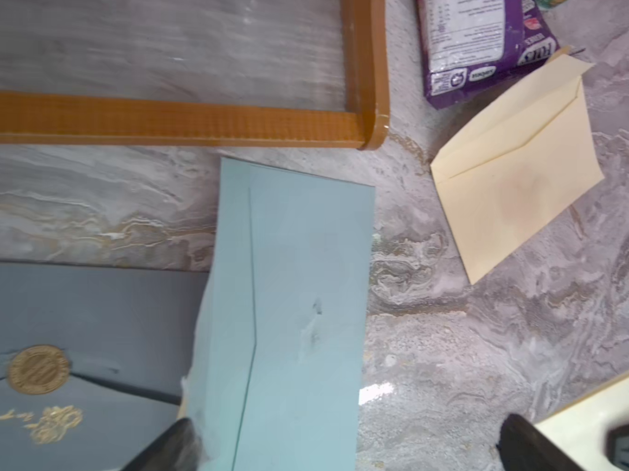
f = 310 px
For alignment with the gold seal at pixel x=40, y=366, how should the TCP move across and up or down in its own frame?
163 mm to the left / 35 mm down

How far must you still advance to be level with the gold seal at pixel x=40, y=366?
59 mm

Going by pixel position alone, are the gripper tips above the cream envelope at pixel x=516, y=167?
no

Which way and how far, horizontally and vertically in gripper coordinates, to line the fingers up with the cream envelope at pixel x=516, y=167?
160 mm to the right / 22 mm up

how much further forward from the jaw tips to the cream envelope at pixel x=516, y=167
241 mm

